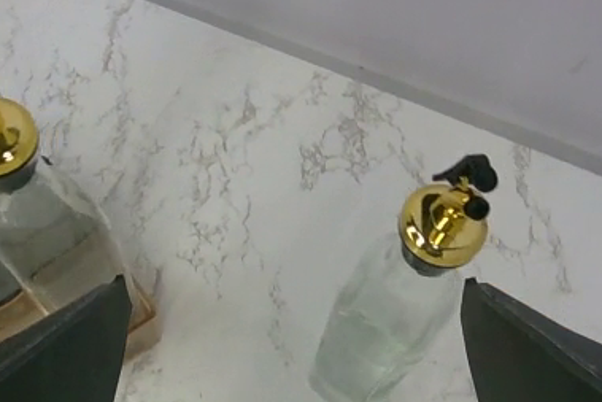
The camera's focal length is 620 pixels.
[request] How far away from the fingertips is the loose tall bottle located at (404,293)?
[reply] 14.0 centimeters
